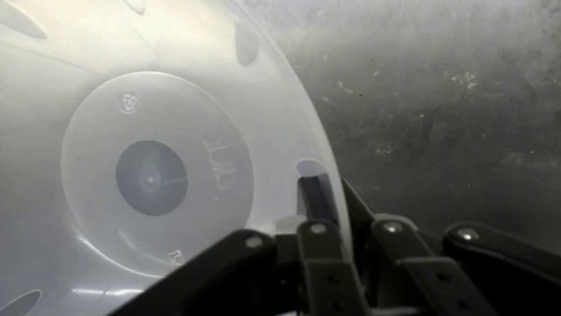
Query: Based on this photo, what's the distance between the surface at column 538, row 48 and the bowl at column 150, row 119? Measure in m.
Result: approximately 0.188 metres
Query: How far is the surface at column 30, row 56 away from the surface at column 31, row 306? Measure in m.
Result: approximately 0.119 metres
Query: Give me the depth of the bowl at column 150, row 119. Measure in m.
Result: approximately 0.225 metres
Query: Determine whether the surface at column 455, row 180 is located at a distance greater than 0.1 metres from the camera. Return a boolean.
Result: true
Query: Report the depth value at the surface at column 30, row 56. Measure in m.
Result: approximately 0.200 metres
